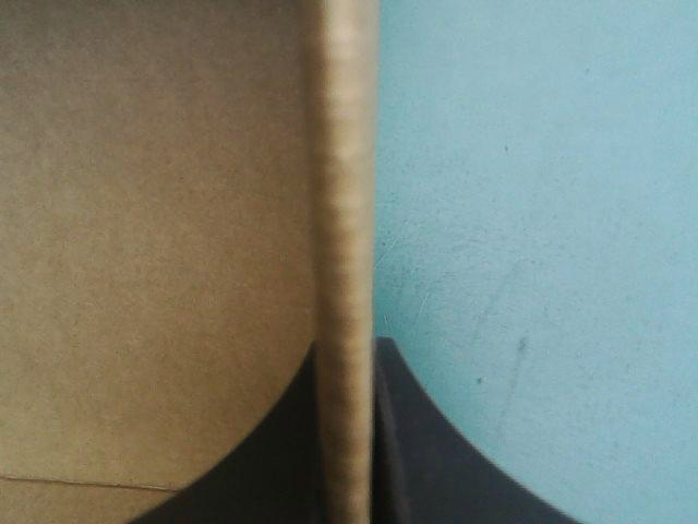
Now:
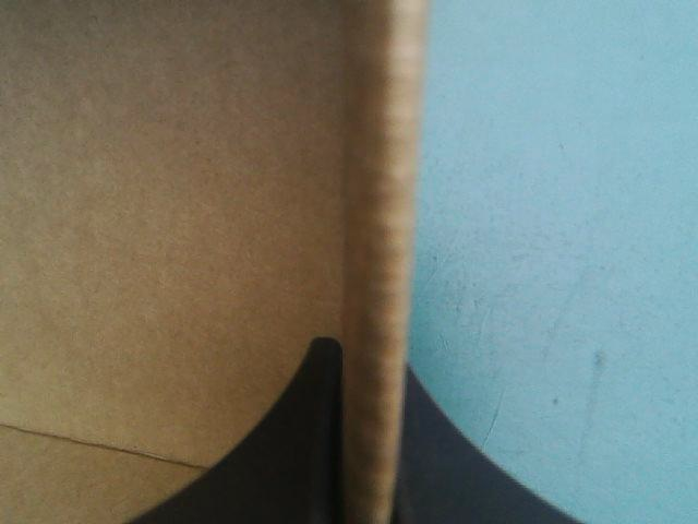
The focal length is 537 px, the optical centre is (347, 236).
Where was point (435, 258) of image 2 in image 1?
[383, 244]
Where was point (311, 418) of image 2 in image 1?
on the gripper
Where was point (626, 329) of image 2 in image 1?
[549, 318]
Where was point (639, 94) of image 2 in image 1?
[582, 104]
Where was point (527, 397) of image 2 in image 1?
[454, 376]
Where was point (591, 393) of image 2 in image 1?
[512, 375]
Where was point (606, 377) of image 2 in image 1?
[528, 361]
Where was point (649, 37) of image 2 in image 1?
[597, 52]
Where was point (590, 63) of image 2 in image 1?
[540, 73]
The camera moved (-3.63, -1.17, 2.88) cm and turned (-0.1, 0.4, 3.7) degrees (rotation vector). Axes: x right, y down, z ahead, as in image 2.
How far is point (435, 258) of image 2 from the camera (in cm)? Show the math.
Same point in image 1: (383, 244)
Lens distortion: small
Corrected for the turn = (383, 244) rotated by (0.1, -0.4, -3.7) degrees = (380, 241)
Parallax in x = 380 - 435 = -55 px
Pixels from centre = 380 - 347 = 33 px
Depth = (focal length * move right - pixels from centre * move ahead) / parallax = (537 * (-3.63) - 33 * 2.88) / (-55) = (-1949.31 - 95.04) / (-55) = -2044.35 / (-55) = 37.2 cm
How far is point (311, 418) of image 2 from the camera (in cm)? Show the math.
Same point in image 1: it moves with the camera, so can't triangulate
Depth ≈ 8.5 cm
